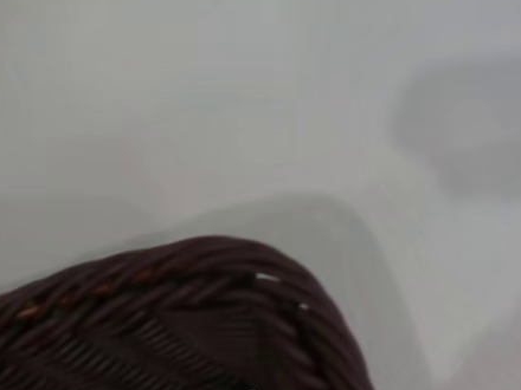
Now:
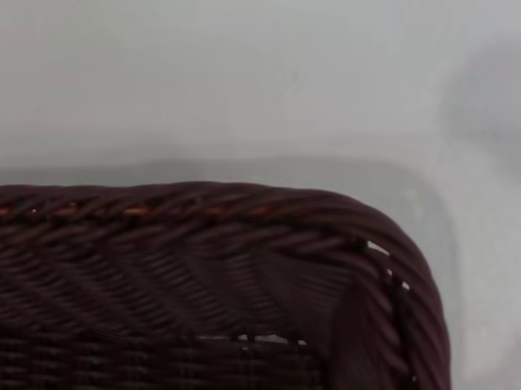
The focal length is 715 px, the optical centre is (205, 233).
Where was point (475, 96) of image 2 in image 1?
[387, 180]
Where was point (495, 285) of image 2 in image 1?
[425, 363]
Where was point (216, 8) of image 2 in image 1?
[137, 110]
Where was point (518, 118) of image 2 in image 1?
[429, 199]
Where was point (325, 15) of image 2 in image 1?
[240, 111]
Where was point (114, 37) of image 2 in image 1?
[41, 143]
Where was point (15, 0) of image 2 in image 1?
out of view
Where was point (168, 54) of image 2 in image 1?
[95, 157]
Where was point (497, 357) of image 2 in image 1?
out of view
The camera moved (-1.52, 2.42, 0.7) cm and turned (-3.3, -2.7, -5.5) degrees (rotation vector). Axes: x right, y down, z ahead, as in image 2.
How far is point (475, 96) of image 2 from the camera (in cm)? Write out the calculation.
Match in image 1: (387, 180)
Lens distortion: small
With the camera's turn undone = (387, 180) rotated by (3.3, 2.7, 5.5) degrees = (431, 157)
Parallax in y = 157 − 96 = 61 px
Pixels from centre = 157 − 233 = -76 px
Depth = (focal length × move down − pixels from centre × move ahead) / parallax = (715 × 2.42 − (-76) × 0.7) / 61 = (1730.3 − (-53.2)) / 61 = 1783.5 / 61 = 29.2 cm
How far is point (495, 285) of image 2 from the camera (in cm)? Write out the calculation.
Match in image 1: (425, 363)
Lens distortion: small
With the camera's turn undone = (425, 363) rotated by (3.3, 2.7, 5.5) degrees = (448, 345)
Parallax in y = 345 − 285 = 60 px
Pixels from centre = 345 − 233 = 112 px
Depth = (focal length × move down − pixels from centre × move ahead) / parallax = (715 × 2.42 − 112 × 0.7) / 60 = (1730.3 − 78.4) / 60 = 1651.9 / 60 = 27.5 cm
